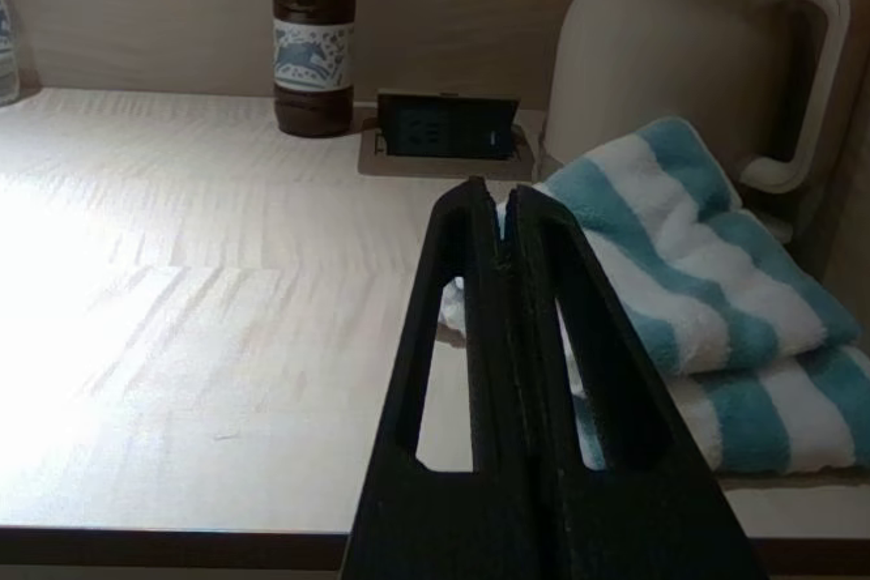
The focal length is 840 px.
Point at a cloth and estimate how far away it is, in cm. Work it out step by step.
Location: (712, 298)
Opposite edges: (622, 136), (830, 469)
Apparent size = √((830 − 622)² + (469 − 136)²) = 393 px
Actual size ≈ 18.8 cm
Distance = focal length × actual size / apparent size = 840 × 18.8 / 393 = 40.2 cm
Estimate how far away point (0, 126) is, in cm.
67.1
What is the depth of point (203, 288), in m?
0.467
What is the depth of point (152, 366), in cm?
39.9
